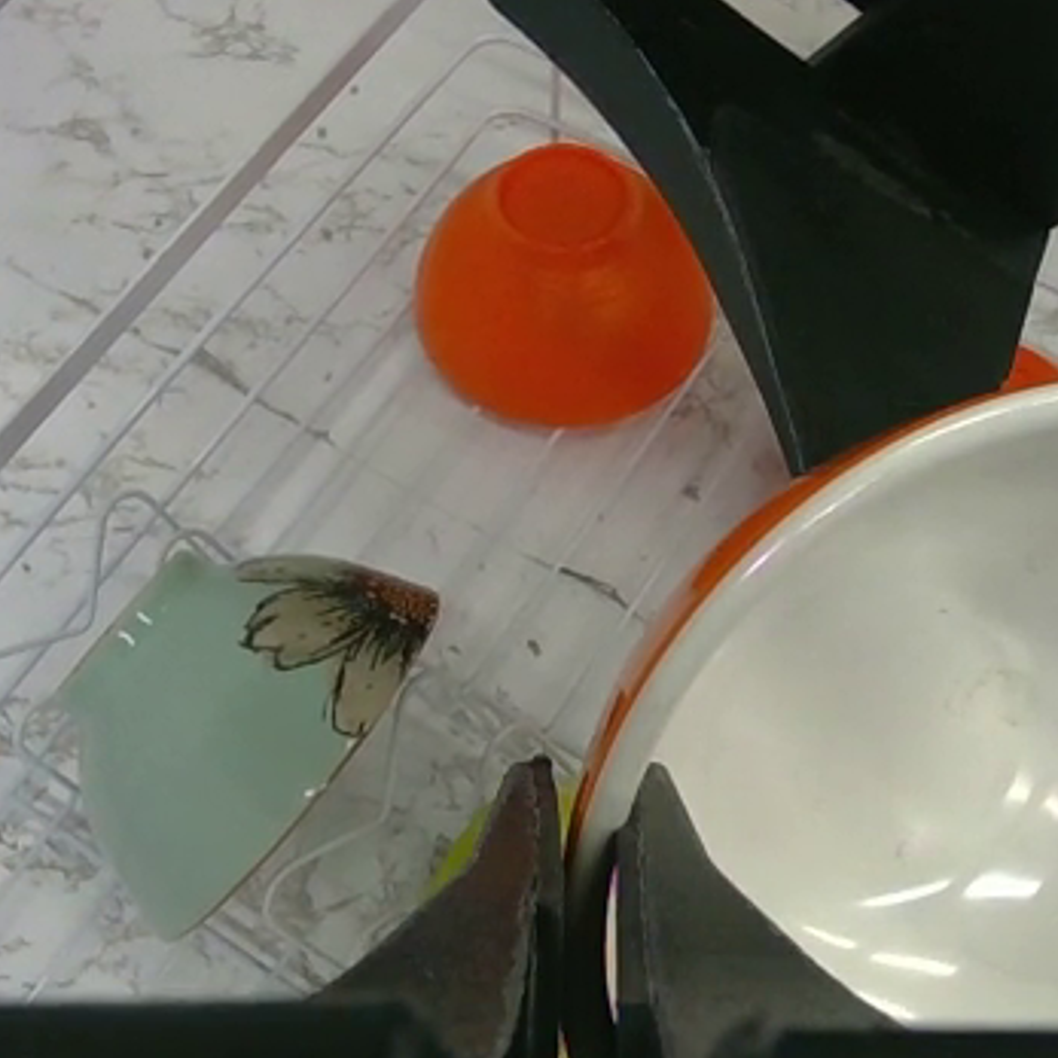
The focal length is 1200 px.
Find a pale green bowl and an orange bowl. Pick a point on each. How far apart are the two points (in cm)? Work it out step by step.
Pale green bowl: at (239, 681), depth ≈ 29.1 cm
Orange bowl: at (565, 288), depth ≈ 39.9 cm
Offset in the image plane ≈ 14.8 cm
Depth offset = 39.9 - 29.1 = 10.8 cm
Straight-line distance = √(offset in the image plane² + depth offset²) = √(14.8² + 10.8²) = 18.3 cm
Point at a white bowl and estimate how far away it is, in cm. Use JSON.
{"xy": [955, 721], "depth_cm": 16.8}
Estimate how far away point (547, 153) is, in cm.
41.2
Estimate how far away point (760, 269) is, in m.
0.175
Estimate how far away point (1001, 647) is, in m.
0.164
